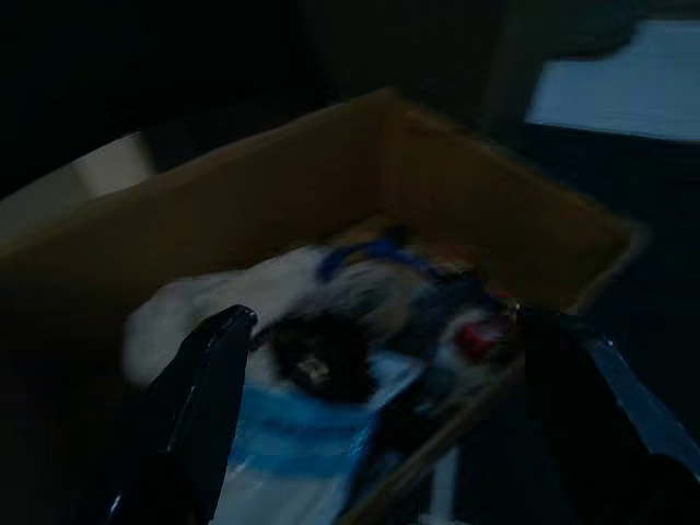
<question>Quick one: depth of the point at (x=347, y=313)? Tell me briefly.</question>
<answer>The point at (x=347, y=313) sits 384 mm from the camera.</answer>
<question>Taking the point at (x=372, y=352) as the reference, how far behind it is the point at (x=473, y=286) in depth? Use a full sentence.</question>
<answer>The point at (x=473, y=286) is more remote from the camera than the point at (x=372, y=352) by 118 mm.</answer>
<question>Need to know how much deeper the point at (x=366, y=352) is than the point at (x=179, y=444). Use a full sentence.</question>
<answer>The camera's distance to the point at (x=366, y=352) is greater than its distance to the point at (x=179, y=444) by 274 mm.</answer>
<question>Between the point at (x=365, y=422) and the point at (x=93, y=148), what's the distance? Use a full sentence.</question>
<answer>The distance from the point at (x=365, y=422) to the point at (x=93, y=148) is 416 mm.</answer>
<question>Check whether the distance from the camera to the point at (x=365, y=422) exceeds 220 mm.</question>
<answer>yes</answer>
